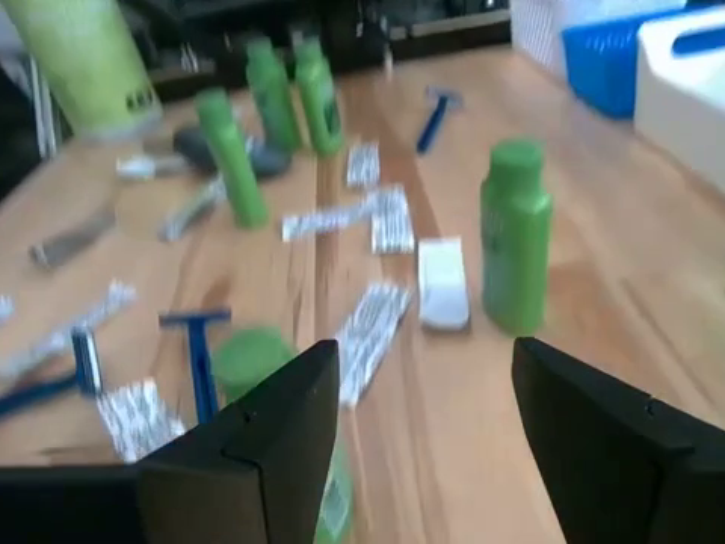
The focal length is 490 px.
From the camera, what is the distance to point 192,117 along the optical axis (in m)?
0.63

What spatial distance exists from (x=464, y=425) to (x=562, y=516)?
0.14m

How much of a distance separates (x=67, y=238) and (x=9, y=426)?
193 millimetres

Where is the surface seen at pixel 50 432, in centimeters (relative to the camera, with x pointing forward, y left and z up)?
(26.2, 16.3, -8.4)

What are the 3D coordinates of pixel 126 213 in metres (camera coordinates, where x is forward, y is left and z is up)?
(0.446, 0.210, 0.052)

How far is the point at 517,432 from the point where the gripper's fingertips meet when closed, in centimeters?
13.1

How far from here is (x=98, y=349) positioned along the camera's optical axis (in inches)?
12.13

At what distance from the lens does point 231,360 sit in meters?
0.14

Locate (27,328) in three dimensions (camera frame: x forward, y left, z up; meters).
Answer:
(0.338, 0.224, -0.038)

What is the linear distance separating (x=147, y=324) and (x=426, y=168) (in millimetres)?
251

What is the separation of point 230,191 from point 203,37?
37.4 centimetres

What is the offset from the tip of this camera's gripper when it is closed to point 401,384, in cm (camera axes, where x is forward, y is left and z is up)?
(13.9, -0.4, -3.8)

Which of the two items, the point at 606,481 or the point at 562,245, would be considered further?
the point at 562,245

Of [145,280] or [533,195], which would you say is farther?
[145,280]

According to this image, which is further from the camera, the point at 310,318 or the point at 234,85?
the point at 234,85

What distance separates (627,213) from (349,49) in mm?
463

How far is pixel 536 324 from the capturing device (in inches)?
10.13

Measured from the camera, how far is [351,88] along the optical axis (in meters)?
0.62

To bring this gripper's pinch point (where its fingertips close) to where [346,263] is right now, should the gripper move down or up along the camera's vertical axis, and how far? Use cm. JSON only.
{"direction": "up", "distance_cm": 2.4}

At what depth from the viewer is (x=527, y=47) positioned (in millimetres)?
596

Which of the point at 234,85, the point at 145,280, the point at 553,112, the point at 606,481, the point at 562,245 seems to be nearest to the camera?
the point at 606,481

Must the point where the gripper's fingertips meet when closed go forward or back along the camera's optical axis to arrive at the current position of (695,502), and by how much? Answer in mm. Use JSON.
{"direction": "back", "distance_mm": 57}

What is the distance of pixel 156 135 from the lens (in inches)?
23.56

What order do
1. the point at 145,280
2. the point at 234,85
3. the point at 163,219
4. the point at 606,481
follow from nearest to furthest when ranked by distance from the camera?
the point at 606,481
the point at 145,280
the point at 163,219
the point at 234,85

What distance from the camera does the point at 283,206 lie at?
1.345 feet

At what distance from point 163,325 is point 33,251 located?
16.1cm

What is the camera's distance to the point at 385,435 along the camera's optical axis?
227mm
